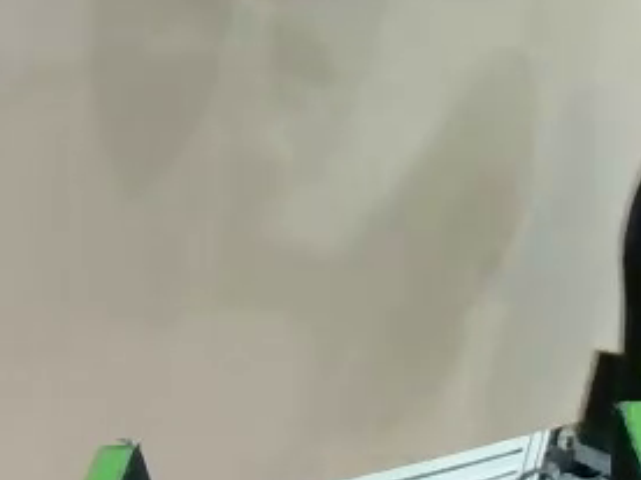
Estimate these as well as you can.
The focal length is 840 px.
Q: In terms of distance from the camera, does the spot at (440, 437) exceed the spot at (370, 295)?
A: Yes.
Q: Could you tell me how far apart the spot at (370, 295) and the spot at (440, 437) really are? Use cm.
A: 16.4 cm.
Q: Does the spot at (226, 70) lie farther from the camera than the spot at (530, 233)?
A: No.
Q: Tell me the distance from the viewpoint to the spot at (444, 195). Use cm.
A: 56.9 cm.
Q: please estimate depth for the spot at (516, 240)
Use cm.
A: 64.5 cm.
